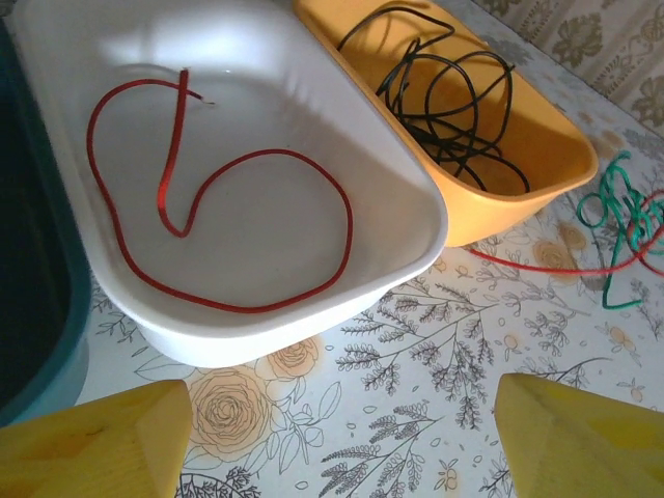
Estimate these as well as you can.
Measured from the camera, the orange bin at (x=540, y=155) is 32.4 cm away.
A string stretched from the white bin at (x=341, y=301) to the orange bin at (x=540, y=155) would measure 25.2 cm.
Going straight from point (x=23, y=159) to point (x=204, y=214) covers 9.7 cm.
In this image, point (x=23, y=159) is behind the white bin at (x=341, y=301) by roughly 5.8 cm.
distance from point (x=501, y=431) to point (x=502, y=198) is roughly 15.8 cm
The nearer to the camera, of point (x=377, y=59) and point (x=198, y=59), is point (x=198, y=59).
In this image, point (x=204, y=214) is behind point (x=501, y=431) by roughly 14.6 cm.
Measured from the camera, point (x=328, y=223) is 25.9 cm away.
